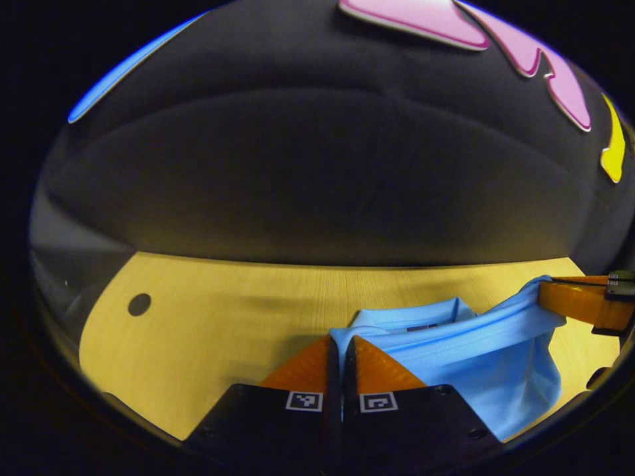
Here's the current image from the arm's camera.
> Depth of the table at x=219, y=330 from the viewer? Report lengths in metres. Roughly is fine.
0.21 m.
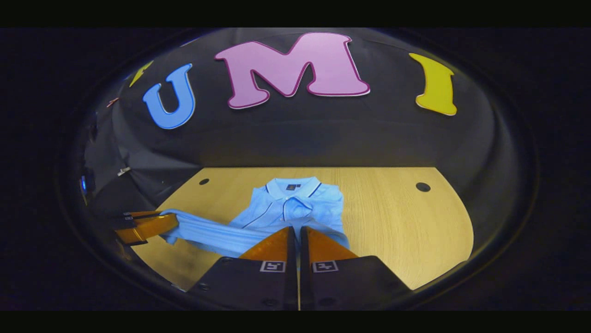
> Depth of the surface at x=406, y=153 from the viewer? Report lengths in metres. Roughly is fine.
0.39 m.
